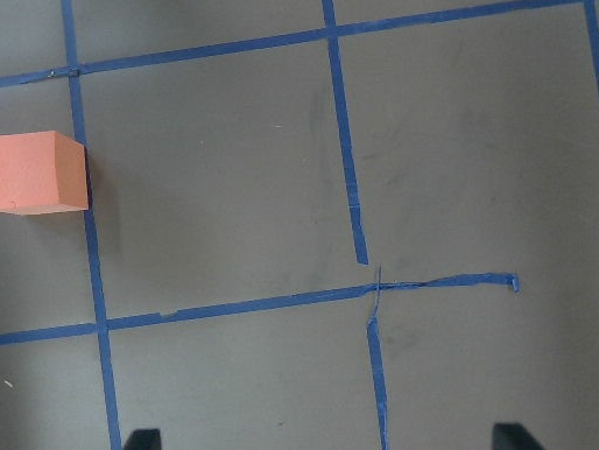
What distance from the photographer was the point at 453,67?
1.648 feet

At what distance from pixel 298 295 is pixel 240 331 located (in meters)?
0.062

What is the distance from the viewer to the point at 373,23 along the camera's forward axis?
0.505 metres

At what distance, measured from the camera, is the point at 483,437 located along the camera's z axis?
48.0cm

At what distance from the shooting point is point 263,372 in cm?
48.5

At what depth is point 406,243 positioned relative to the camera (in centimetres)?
49.2

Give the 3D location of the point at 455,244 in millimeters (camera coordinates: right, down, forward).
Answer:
(140, 18, 492)

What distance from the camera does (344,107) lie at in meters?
0.500

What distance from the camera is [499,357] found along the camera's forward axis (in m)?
0.485

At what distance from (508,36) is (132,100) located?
0.350 metres

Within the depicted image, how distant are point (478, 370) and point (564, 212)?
16.1 centimetres

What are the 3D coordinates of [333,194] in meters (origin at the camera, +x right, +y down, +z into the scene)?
(0.031, -0.028, 0.495)

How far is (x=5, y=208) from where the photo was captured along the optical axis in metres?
0.437

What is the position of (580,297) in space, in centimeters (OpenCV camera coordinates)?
(25.1, 6.5, 48.8)

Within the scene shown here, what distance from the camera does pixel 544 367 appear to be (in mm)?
484

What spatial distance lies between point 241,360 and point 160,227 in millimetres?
143

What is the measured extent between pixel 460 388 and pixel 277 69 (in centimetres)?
33.3

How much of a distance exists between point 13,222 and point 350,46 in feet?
1.153
